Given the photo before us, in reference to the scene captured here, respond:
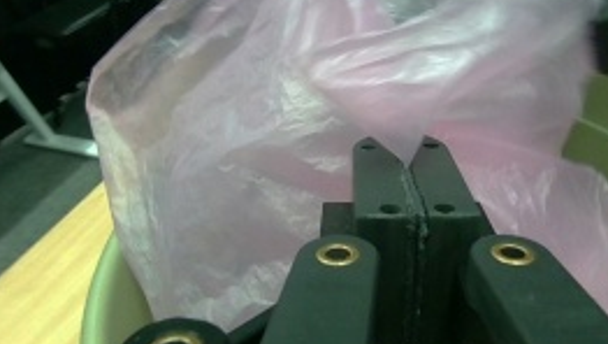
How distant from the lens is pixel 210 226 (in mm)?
136

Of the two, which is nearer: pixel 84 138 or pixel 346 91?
pixel 346 91

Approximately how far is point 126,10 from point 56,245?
1.667m

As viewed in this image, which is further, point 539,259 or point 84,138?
point 84,138

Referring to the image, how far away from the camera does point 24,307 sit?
1.569 ft

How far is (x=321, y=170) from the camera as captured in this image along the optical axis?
12.8 cm

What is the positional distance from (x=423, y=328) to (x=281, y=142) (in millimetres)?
63

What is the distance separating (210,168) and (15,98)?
2155mm

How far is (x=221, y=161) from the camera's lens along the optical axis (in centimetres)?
13.5

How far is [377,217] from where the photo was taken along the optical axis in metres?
0.084

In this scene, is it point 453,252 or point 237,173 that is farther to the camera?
point 237,173

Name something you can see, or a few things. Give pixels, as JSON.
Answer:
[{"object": "bag", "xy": [247, 124]}]

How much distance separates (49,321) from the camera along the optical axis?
0.455 metres

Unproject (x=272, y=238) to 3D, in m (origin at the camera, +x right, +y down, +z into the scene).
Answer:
(-0.008, 0.017, 0.130)

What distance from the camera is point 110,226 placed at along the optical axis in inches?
21.01

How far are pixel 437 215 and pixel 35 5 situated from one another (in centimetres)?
249.1

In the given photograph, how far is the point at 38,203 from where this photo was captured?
184.6 centimetres

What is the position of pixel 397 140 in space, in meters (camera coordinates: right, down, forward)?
(0.023, -0.008, 0.120)
